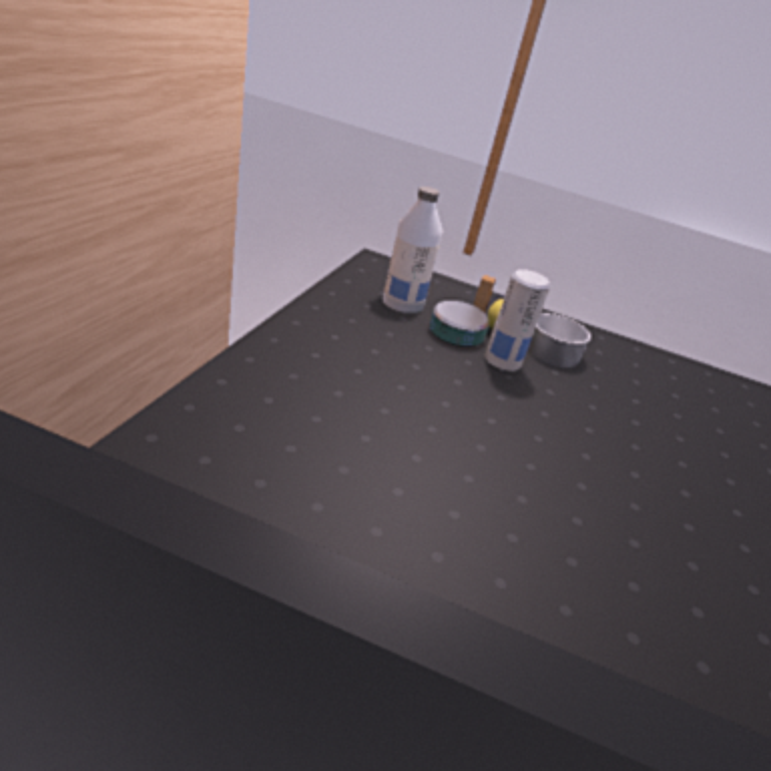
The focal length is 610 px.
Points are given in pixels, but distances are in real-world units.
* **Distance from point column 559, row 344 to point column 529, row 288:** 134 mm
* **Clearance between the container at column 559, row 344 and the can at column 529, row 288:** 38 mm
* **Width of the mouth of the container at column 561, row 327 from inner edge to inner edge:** 83 mm
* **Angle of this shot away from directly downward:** 57°
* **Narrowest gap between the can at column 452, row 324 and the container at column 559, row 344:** 66 mm
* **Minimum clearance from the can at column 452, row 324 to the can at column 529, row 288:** 20 mm
